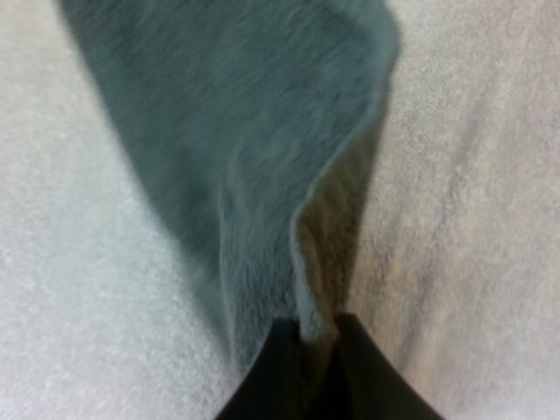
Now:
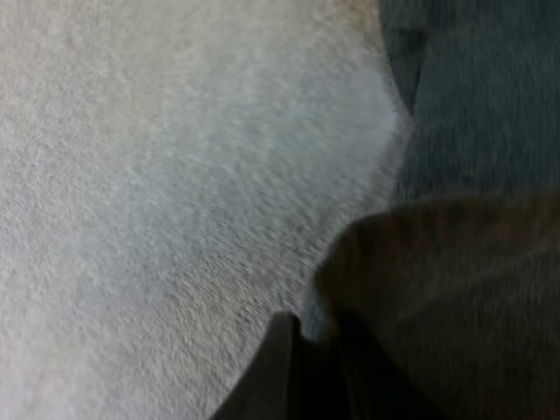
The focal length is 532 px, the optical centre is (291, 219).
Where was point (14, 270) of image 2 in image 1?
out of view
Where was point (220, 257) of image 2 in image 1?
out of view
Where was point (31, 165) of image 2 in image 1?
out of view
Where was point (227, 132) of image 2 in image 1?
[135, 328]
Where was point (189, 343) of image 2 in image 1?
out of view
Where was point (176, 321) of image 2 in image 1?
out of view
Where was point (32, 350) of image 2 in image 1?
out of view
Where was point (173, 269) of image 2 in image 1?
out of view
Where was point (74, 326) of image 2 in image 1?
out of view
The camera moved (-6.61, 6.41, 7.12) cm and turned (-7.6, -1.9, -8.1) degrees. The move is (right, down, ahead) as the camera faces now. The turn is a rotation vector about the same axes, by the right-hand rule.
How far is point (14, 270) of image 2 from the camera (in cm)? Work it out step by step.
Same point in image 1: out of view, so can't triangulate
Estimated depth ≈ 35.6 cm
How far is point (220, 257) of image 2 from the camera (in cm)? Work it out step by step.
Same point in image 1: out of view, so can't triangulate
Estimated depth ≈ 32.4 cm
